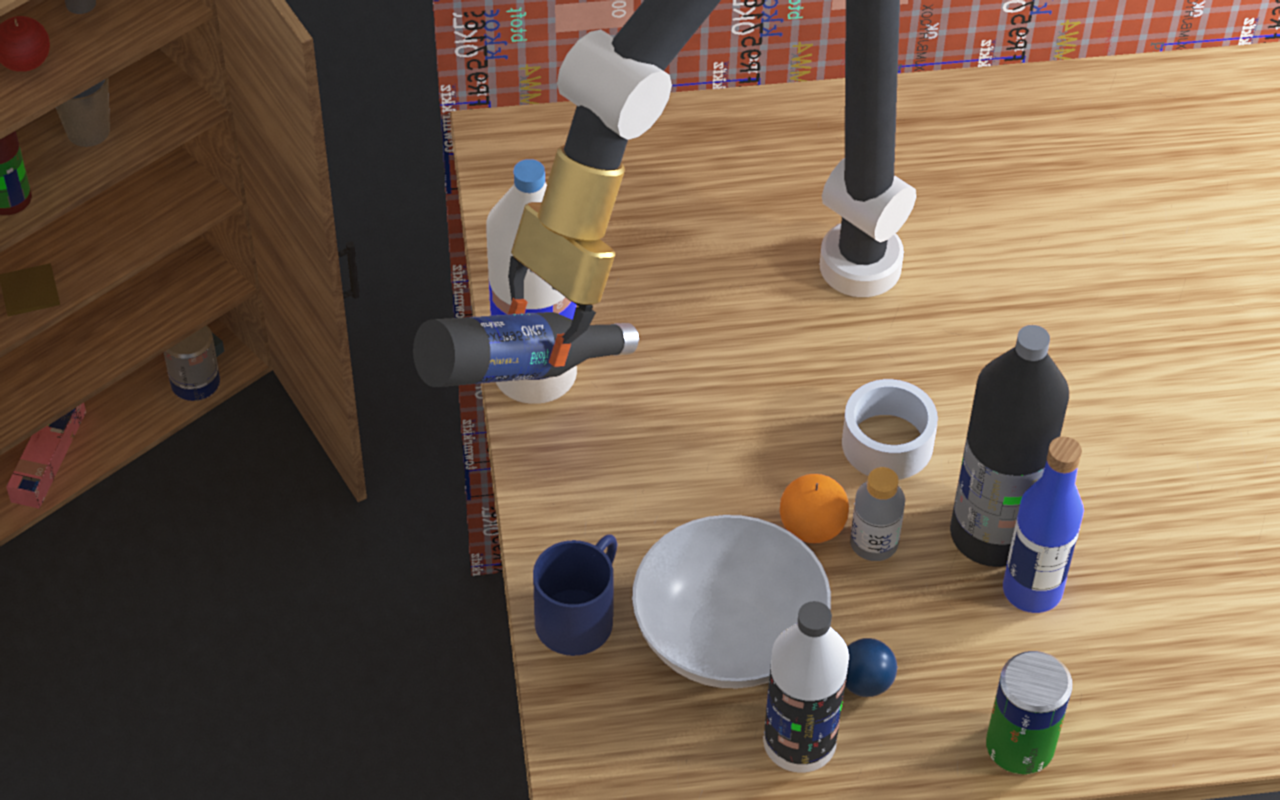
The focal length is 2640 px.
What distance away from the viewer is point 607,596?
2.523 m

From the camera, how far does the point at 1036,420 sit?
2.458m

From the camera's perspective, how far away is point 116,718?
3616mm

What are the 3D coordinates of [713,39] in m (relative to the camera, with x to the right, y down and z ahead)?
(0.083, -0.408, 2.983)

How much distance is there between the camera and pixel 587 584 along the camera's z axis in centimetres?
260.3

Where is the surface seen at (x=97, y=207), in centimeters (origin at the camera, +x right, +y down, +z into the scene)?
(-75.7, -26.9, 368.1)

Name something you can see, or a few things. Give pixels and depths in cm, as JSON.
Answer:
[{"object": "bowl", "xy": [724, 597], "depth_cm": 261.2}]

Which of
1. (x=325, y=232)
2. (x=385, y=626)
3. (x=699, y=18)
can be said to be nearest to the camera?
(x=699, y=18)

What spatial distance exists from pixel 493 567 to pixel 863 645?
1310 mm

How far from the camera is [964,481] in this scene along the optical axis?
2580 millimetres

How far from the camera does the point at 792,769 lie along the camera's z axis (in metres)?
2.494

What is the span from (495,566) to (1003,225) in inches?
44.07

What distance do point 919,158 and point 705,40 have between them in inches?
10.88

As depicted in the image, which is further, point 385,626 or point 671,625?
point 385,626

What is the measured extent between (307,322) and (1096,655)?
1456 mm

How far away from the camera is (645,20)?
227.3 cm

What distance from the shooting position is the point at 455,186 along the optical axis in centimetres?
312.0

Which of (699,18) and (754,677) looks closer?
(699,18)
